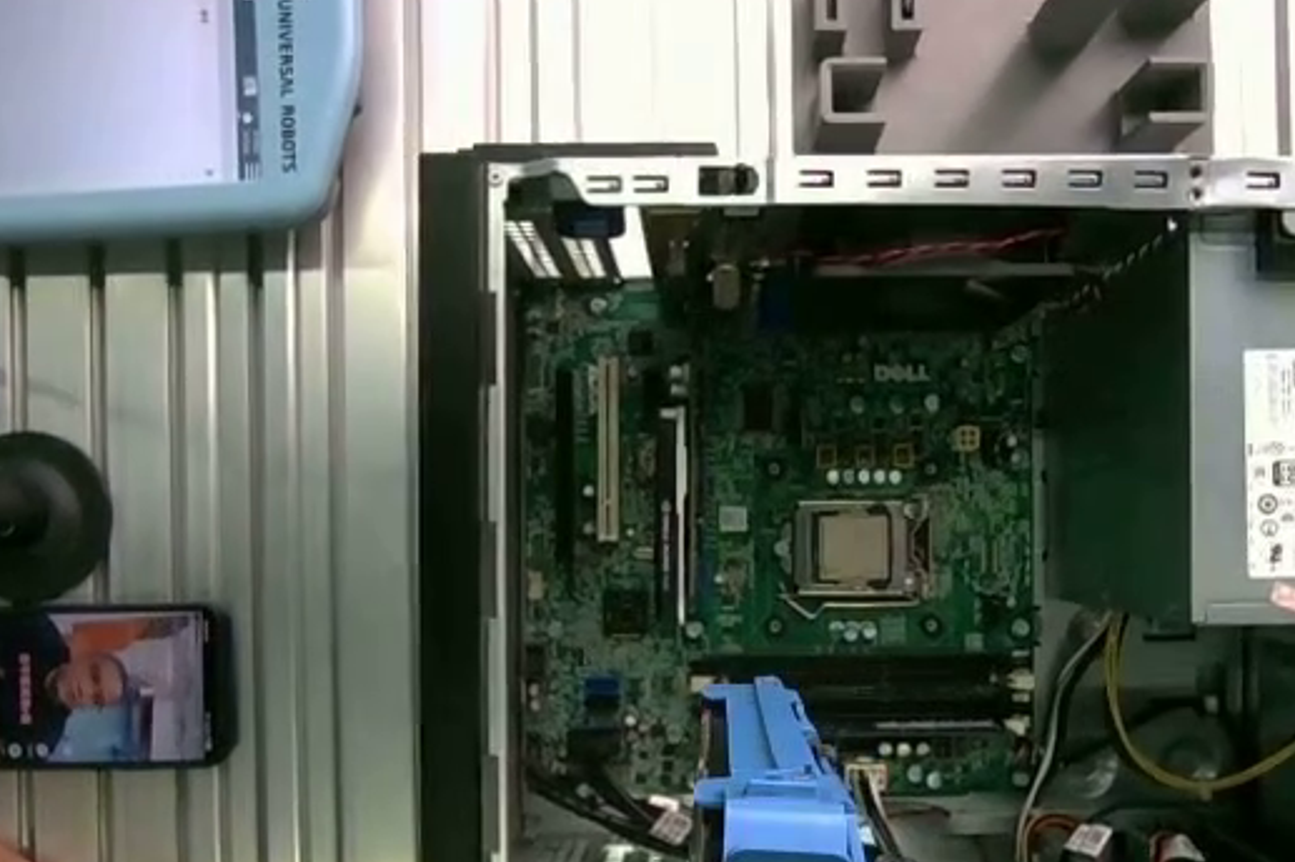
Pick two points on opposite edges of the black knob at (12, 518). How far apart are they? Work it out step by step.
True size ≈ 8.4 cm
Edges: (12, 432), (12, 602)
Size in the image = 602 − 432 = 170 px
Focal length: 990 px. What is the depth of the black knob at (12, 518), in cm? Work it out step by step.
Depth = focal length × true size ÷ size in the image = 990 × 8.4 ÷ 170 = 48.9 cm
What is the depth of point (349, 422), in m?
0.488
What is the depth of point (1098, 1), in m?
0.438
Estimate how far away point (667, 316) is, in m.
0.474
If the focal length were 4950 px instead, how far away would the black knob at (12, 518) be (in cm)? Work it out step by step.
Depth = focal length × true size ÷ size in the image = 4950 × 8.4 ÷ 170 = 244.6 cm
